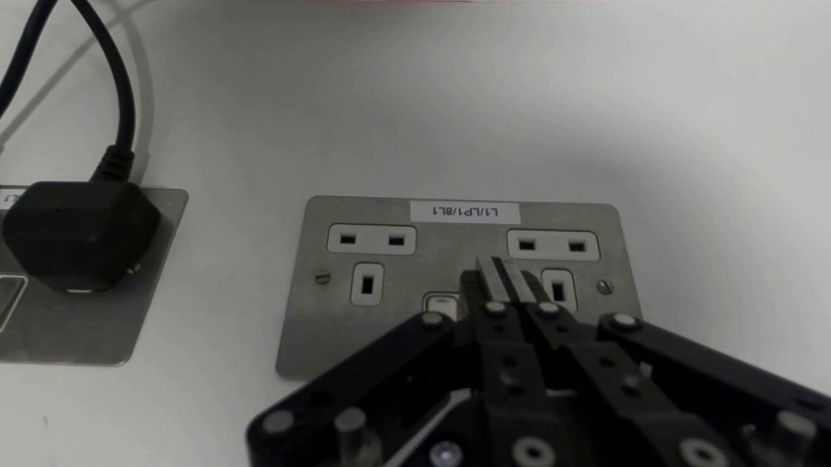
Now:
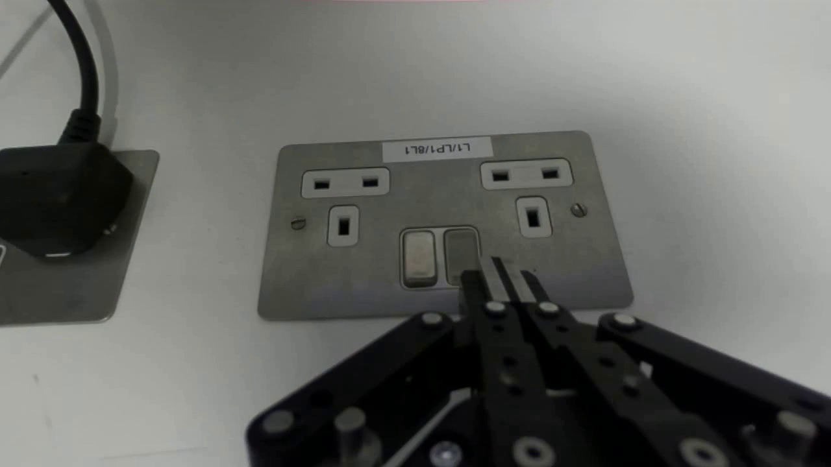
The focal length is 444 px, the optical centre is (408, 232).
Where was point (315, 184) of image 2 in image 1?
[341, 238]
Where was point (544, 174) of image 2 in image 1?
[571, 246]
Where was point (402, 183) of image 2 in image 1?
[428, 245]
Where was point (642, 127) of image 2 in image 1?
[670, 205]
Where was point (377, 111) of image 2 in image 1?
[407, 168]
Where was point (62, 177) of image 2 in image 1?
[93, 216]
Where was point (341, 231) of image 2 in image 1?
[365, 289]
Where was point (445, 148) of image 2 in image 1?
[473, 211]
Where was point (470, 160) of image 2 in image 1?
[497, 226]
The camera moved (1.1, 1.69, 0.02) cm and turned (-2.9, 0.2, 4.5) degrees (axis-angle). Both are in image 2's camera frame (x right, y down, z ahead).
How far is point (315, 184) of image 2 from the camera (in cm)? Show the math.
Same point in image 1: (341, 238)
Lens distortion: small
With the camera's turn undone = (341, 238) rotated by (2.9, -0.2, -4.5) degrees = (339, 221)
Disparity in y = 221 - 184 = 37 px
Pixels from centre = 221 - 232 = -11 px
Depth = (focal length * move down - pixels from centre * move ahead) / disparity = (444 * 1.69 - (-11) * 0.02) / 37 = (750.36 - (-0.22)) / 37 = 750.58 / 37 = 20.3 cm
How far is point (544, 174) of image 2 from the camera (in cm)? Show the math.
Same point in image 1: (571, 246)
Lens distortion: small
With the camera's turn undone = (571, 246) rotated by (2.9, -0.2, -4.5) degrees = (569, 211)
Disparity in y = 211 - 174 = 37 px
Pixels from centre = 211 - 232 = -21 px
Depth = (focal length * move down - pixels from centre * move ahead) / disparity = (444 * 1.69 - (-21) * 0.02) / 37 = (750.36 - (-0.42)) / 37 = 750.78 / 37 = 20.3 cm
